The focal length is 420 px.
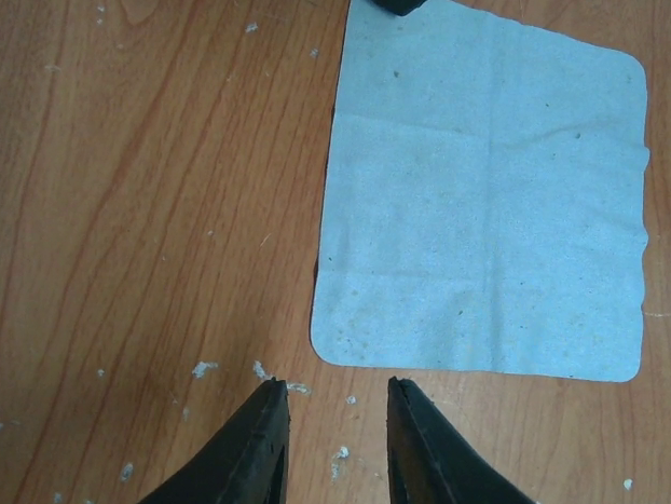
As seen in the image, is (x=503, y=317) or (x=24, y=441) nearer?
(x=24, y=441)

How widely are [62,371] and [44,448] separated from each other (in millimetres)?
21

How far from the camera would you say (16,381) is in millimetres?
118

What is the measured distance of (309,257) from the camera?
0.141m

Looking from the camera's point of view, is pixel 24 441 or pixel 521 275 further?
pixel 521 275

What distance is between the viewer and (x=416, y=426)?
7.0 centimetres

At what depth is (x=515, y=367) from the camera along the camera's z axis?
15.4 centimetres

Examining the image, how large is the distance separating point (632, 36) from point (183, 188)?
0.202 m

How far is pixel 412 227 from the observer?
0.151 meters

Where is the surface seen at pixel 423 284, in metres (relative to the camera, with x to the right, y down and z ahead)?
(0.031, 0.011, 0.150)

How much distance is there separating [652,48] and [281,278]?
0.194m

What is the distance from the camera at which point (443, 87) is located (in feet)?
0.526

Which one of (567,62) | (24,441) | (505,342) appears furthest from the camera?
(567,62)

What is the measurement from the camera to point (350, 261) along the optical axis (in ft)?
0.474

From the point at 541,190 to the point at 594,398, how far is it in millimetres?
83

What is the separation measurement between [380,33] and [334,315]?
105 mm

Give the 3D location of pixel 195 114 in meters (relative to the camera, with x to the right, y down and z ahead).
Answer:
(-0.046, -0.045, 0.138)

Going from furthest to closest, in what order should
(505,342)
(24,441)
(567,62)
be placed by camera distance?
(567,62) > (505,342) > (24,441)

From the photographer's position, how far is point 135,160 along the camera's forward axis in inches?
5.20

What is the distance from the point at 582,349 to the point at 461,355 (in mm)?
52

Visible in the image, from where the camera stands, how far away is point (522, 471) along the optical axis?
0.495 feet

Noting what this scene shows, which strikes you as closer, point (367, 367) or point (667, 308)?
point (367, 367)

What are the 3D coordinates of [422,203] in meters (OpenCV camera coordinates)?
(0.031, -0.018, 0.153)
